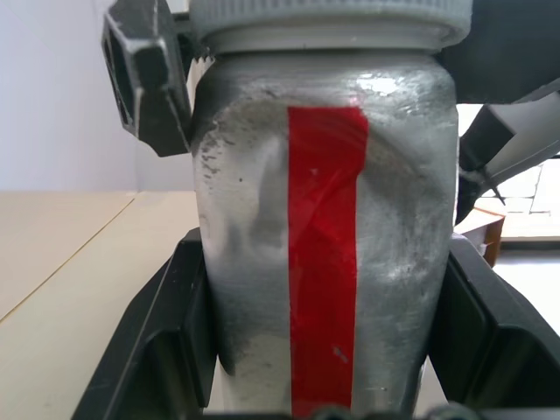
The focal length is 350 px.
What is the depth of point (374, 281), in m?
0.06
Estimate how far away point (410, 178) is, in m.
0.06
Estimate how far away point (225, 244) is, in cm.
6.1
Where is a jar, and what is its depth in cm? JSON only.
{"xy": [324, 237], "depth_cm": 5.7}
